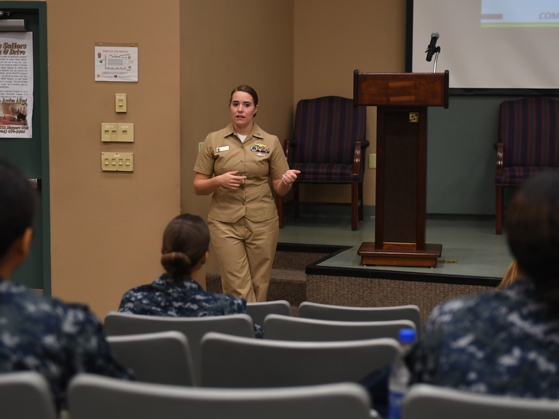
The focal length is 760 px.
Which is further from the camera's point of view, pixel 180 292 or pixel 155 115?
pixel 155 115

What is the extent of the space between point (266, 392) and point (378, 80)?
10.8ft

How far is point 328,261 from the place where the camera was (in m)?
4.71

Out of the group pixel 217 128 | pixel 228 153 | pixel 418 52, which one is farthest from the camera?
pixel 418 52

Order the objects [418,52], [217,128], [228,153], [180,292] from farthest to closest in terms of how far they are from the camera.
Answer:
[418,52] > [217,128] > [228,153] > [180,292]

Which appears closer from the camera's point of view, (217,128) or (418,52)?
(217,128)

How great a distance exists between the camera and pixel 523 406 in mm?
1130

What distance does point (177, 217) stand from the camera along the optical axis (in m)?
2.61

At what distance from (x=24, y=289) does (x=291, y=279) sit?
3711mm

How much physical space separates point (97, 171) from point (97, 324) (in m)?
3.32

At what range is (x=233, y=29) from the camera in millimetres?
5426

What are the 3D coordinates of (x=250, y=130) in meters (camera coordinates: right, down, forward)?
(-0.17, -0.45, 4.32)

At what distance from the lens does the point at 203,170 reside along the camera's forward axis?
14.1 feet

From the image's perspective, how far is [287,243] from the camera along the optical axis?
5.36 m

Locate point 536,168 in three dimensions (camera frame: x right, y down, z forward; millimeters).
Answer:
(2000, -319, 5925)

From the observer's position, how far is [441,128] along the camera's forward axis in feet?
22.1

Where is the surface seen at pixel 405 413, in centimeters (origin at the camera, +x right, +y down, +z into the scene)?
(20, 32, 118)

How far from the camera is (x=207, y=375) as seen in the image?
1742 mm

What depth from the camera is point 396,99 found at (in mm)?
4241

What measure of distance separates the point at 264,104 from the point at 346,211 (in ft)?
4.55

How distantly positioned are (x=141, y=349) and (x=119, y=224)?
297 centimetres

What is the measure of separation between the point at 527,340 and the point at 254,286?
323cm

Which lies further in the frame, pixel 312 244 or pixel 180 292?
pixel 312 244
